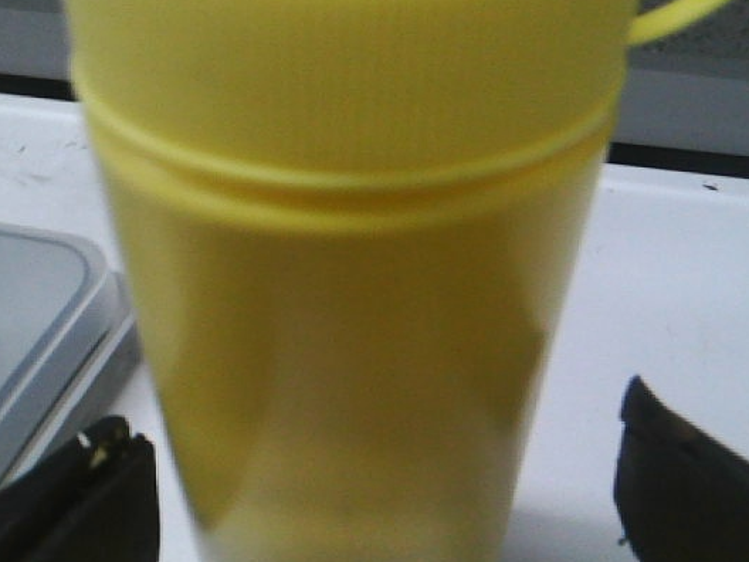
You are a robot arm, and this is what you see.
how far in front of the tool tip is the scale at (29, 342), along the approach
Answer in cm.
That'd be 7.6 centimeters.
How far left or right should I steer the arm to line up with the scale? Answer in cm.
That's 9.7 centimeters left.
